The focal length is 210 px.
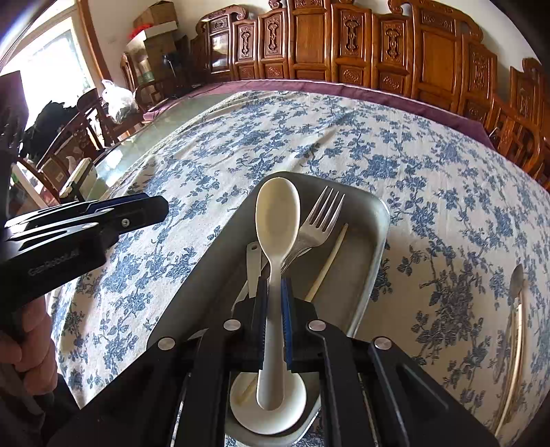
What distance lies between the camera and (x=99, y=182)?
1.343 feet

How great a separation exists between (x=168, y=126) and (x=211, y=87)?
954 millimetres

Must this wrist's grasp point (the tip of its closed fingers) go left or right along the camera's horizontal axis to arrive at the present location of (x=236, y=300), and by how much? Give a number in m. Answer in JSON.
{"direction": "left", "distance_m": 0.035}

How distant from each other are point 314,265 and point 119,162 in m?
0.582

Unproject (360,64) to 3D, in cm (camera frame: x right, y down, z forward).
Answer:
(44.9, -86.3, 76.8)

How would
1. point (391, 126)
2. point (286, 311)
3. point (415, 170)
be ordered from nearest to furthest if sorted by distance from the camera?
point (286, 311), point (415, 170), point (391, 126)

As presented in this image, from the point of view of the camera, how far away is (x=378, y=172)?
0.262 m

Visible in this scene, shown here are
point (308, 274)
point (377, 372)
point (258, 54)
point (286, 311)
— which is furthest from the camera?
point (258, 54)

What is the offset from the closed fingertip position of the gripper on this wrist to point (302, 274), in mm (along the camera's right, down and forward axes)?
(26, 2, 63)

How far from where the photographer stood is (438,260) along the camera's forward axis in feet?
0.568

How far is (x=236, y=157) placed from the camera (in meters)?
0.327

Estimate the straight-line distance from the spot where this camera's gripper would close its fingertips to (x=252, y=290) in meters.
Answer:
0.041

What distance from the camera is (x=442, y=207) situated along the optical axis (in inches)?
8.28

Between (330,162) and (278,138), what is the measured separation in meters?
0.115

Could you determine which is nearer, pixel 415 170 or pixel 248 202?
pixel 248 202

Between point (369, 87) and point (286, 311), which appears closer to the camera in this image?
point (286, 311)

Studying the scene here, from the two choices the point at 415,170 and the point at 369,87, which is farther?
the point at 369,87

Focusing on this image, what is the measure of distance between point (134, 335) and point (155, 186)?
251 millimetres

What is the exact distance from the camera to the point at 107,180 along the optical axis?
1.315 ft

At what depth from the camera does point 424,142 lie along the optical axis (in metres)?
0.300

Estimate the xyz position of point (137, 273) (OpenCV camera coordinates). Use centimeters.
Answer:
(-16.9, 5.1, 22.0)

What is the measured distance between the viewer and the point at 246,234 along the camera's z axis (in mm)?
197

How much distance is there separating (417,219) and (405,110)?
28.91 inches

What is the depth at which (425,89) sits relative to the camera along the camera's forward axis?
0.659 metres

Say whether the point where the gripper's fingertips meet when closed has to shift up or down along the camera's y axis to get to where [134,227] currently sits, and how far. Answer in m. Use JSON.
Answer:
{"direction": "up", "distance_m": 0.039}

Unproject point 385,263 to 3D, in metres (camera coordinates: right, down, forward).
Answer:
(0.109, 0.030, 0.185)

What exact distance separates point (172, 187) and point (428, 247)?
1.197 feet
